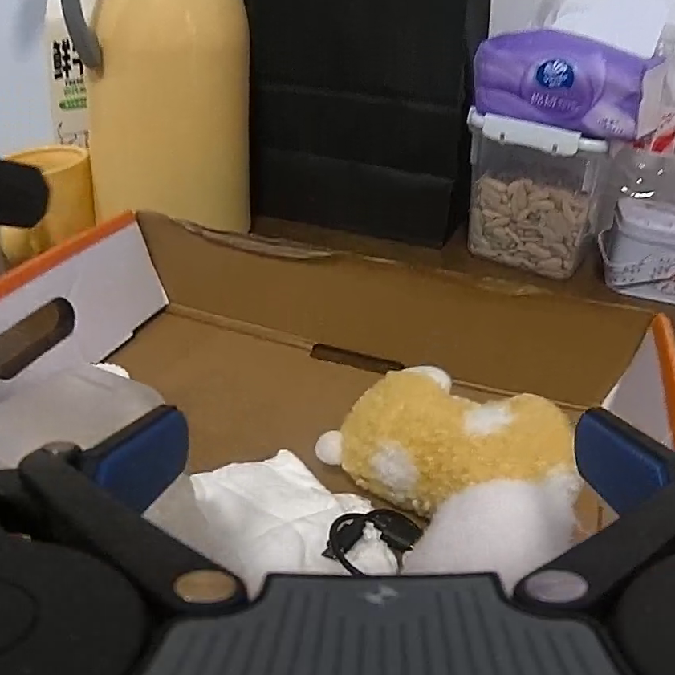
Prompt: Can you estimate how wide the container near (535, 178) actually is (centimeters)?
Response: 10.4 cm.

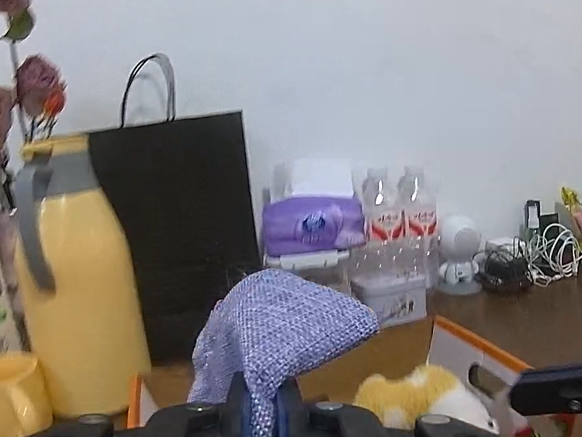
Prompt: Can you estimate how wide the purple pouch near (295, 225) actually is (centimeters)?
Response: 7.6 cm.

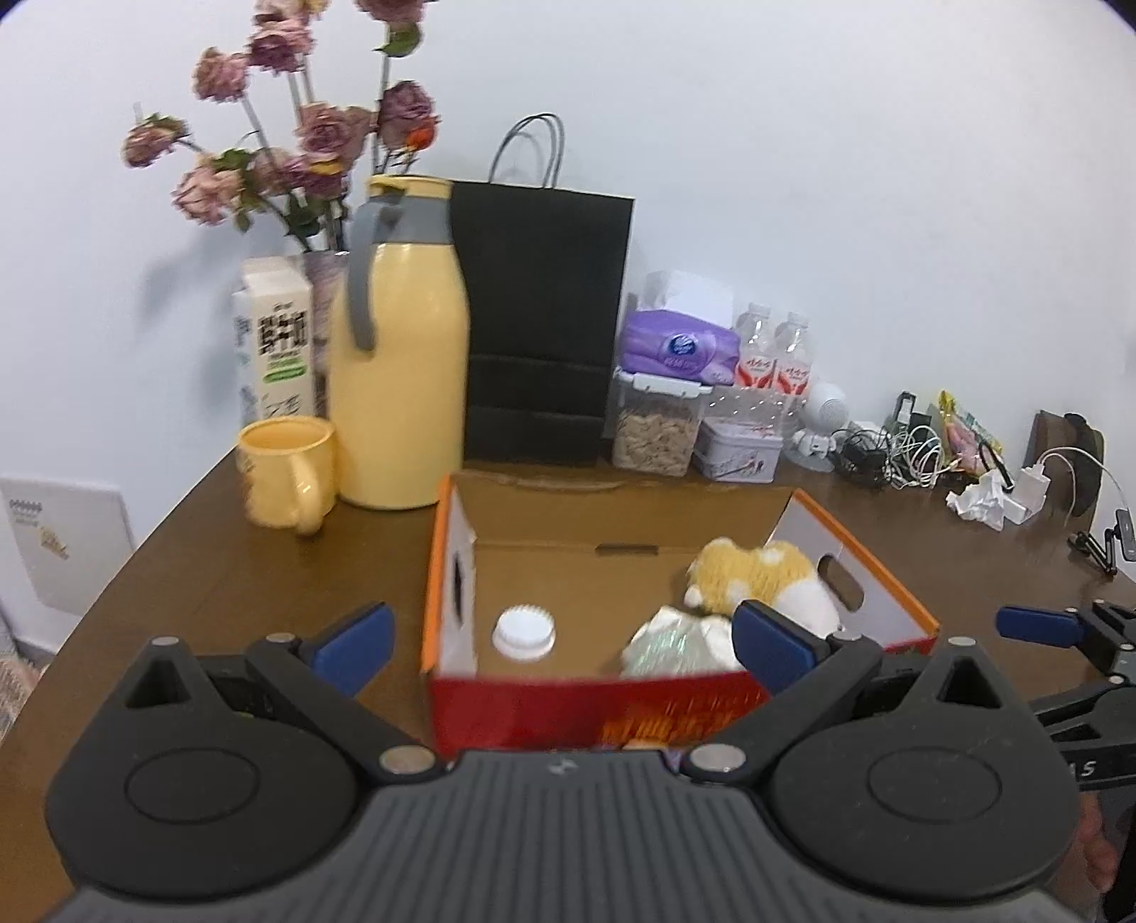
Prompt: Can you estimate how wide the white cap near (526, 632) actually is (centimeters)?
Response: 4.1 cm.

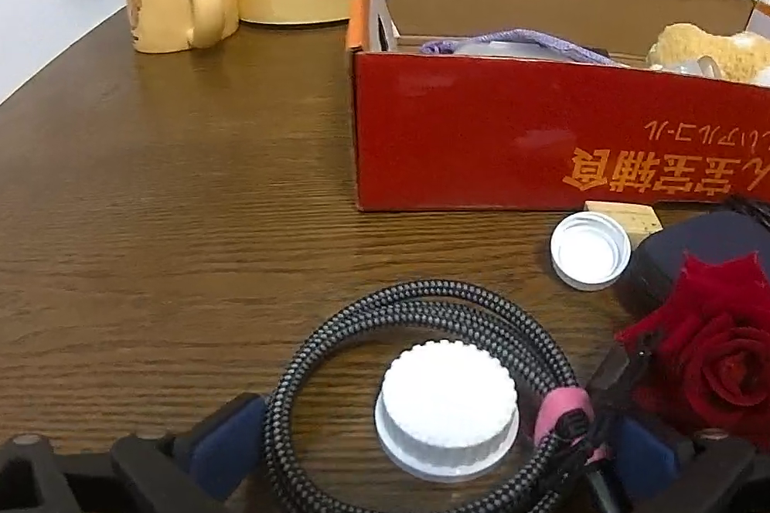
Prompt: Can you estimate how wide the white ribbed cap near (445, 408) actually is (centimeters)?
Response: 3.8 cm.

